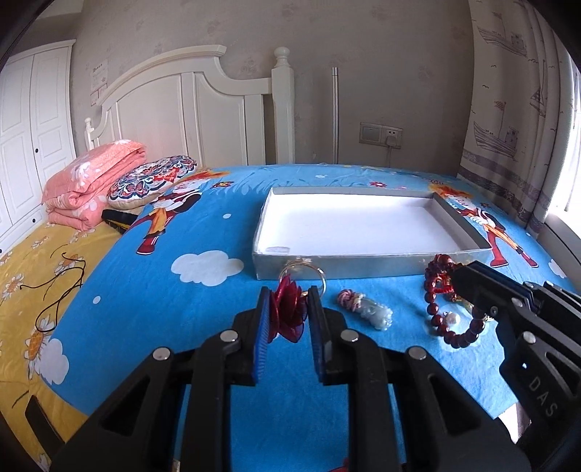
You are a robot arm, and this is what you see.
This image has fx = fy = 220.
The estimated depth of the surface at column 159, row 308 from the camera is 18.6 cm.
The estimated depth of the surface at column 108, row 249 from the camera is 55.6 cm.
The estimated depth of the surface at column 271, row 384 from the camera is 13.2 cm.
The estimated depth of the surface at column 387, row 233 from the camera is 27.9 cm.
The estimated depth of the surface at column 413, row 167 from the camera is 79.3 cm.
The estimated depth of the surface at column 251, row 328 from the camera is 8.5 cm.
